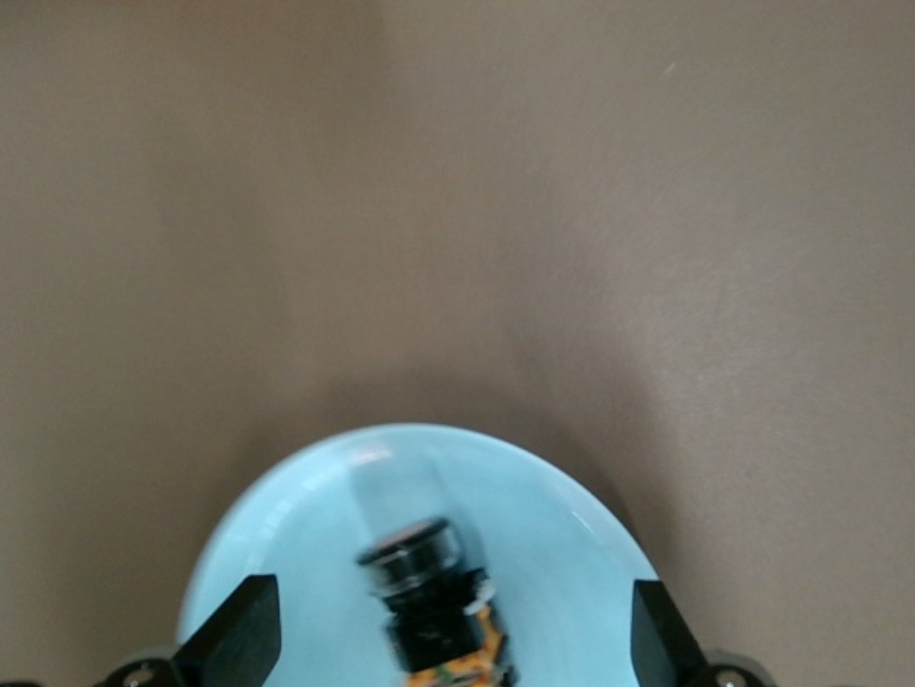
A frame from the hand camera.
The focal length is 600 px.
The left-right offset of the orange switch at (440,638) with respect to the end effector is 0.8cm left.
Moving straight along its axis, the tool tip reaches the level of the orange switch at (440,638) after 2.6cm.
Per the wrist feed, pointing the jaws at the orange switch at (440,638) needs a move down.
